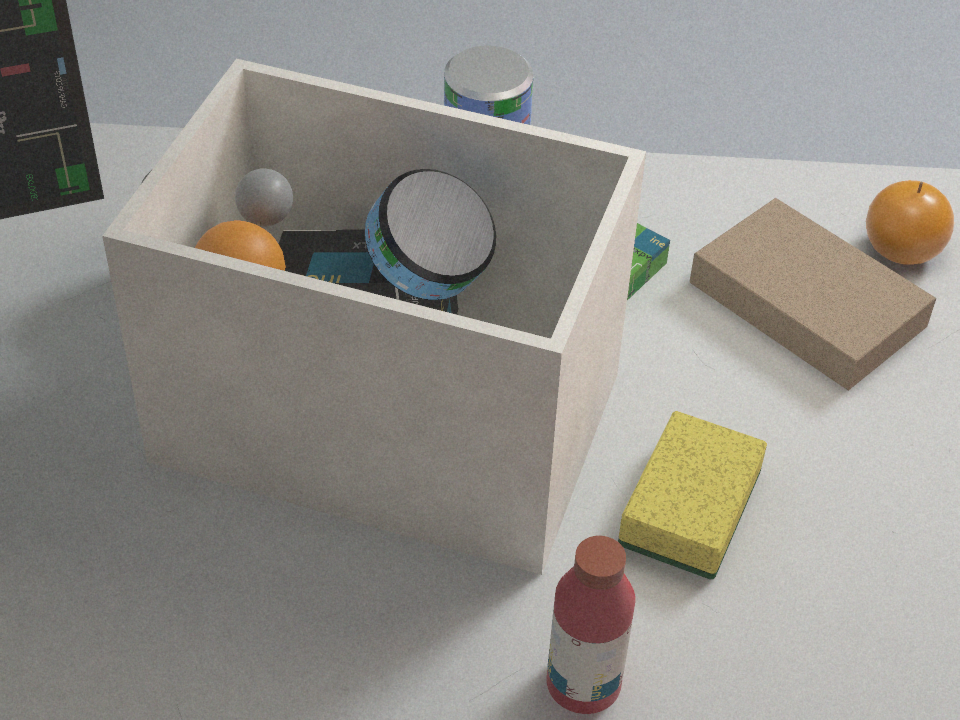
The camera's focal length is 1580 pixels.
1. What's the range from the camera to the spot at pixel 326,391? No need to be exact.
102 centimetres
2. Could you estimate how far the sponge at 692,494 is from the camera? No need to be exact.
109 centimetres
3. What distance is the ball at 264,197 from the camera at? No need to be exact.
107 centimetres
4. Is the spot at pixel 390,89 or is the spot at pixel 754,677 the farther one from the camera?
the spot at pixel 390,89
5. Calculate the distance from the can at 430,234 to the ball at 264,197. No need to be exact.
12 centimetres
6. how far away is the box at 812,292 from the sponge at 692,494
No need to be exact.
23 centimetres
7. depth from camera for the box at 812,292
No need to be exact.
124 centimetres
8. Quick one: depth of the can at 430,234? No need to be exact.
104 centimetres
